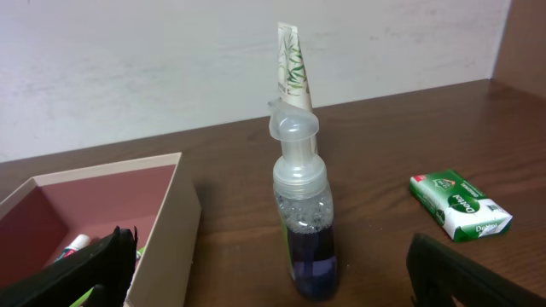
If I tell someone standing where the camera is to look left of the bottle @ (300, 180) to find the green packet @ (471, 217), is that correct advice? no
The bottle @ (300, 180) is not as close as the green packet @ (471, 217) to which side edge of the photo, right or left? right
